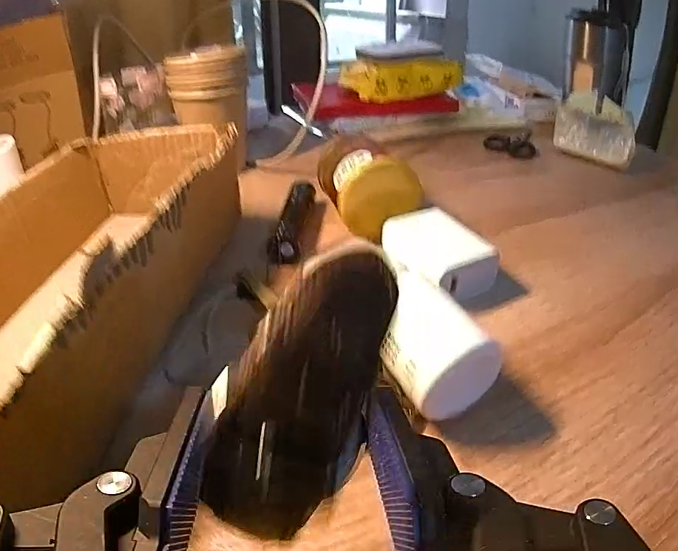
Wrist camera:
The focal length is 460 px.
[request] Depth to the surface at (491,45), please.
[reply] ~2.160 metres
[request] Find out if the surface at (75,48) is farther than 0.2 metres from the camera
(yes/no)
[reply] yes
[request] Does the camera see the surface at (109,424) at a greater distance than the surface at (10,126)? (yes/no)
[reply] no
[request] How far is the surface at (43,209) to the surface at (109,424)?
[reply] ~0.173 metres
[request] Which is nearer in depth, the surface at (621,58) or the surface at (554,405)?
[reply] the surface at (554,405)
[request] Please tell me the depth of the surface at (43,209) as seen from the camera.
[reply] ~0.252 metres
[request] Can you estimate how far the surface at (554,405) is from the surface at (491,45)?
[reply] ~2.475 metres
